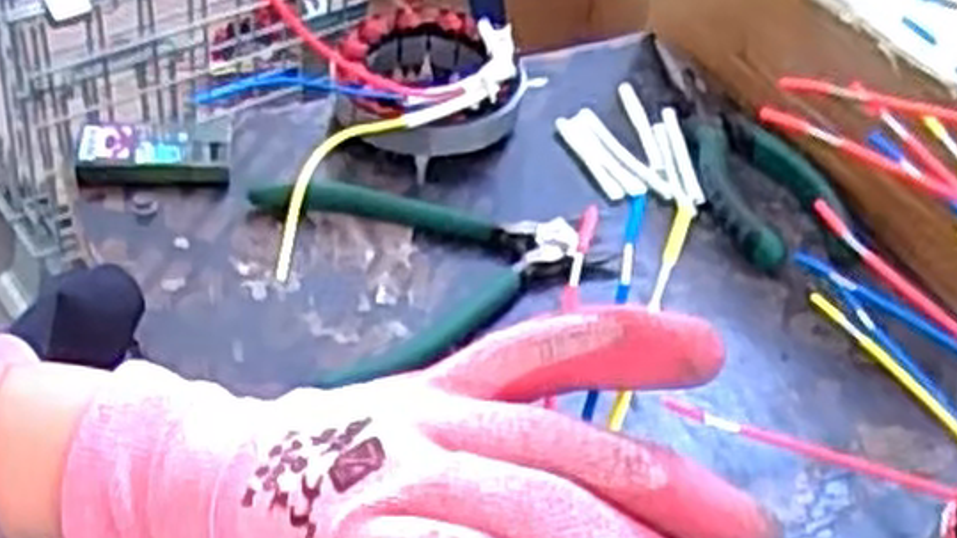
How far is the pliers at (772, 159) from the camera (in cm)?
59.7
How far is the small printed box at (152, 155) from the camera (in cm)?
57.9
